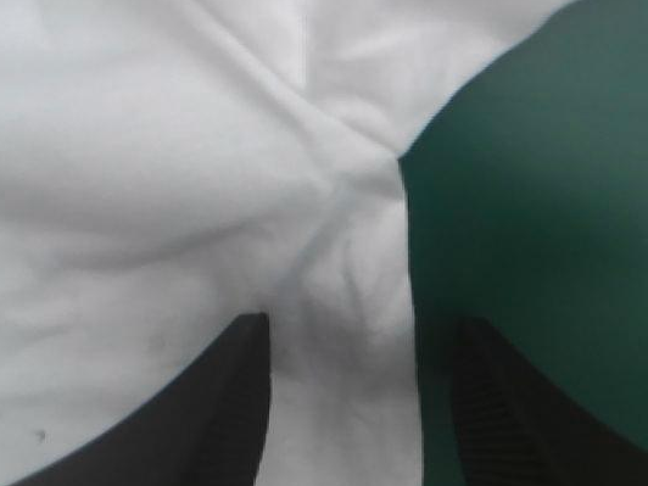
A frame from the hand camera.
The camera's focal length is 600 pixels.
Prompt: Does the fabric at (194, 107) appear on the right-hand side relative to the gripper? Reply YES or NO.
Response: NO

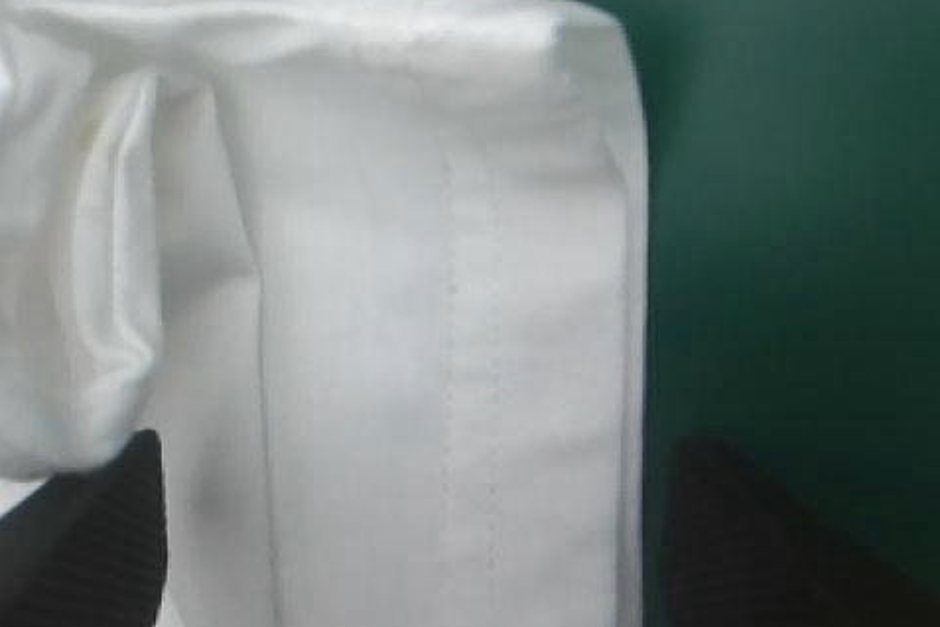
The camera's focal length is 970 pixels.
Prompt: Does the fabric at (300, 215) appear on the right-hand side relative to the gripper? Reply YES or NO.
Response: NO

